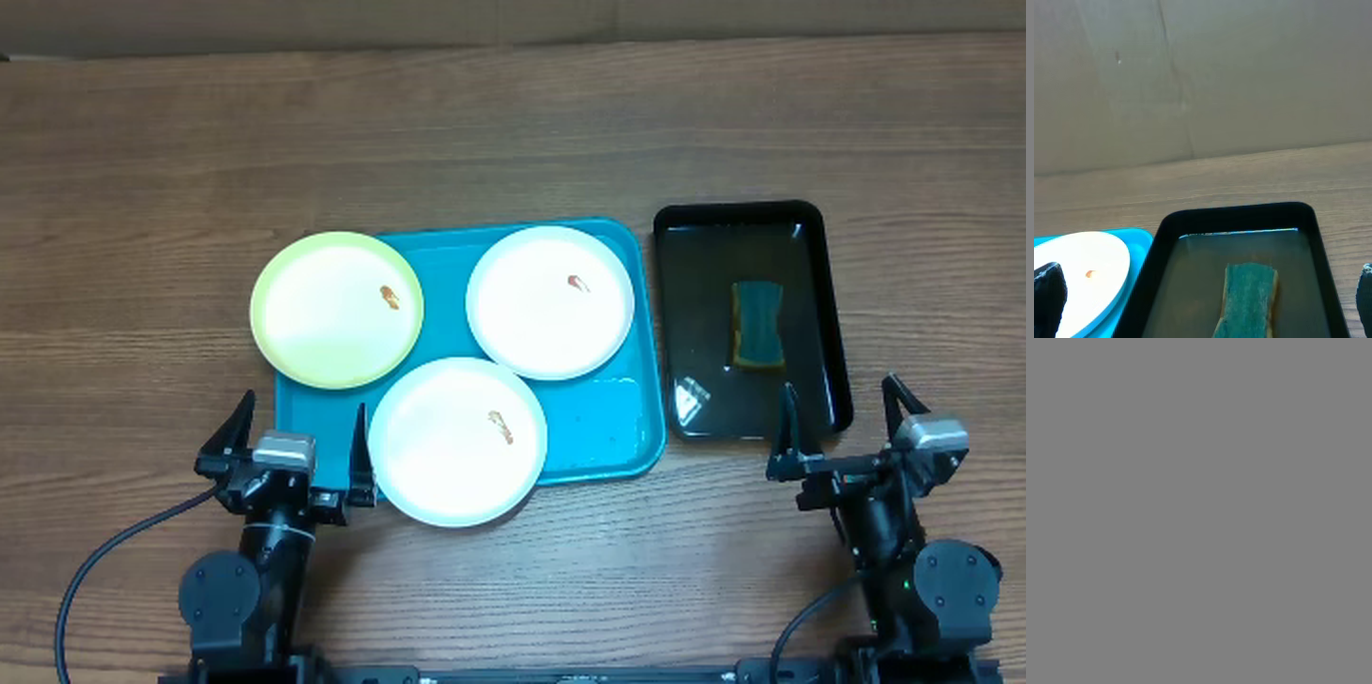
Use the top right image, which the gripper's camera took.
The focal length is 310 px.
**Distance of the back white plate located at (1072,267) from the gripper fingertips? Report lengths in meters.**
0.358 meters

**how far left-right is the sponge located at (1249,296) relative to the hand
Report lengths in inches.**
right by 1.4 inches

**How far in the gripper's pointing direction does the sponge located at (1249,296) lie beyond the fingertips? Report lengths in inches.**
5.1 inches

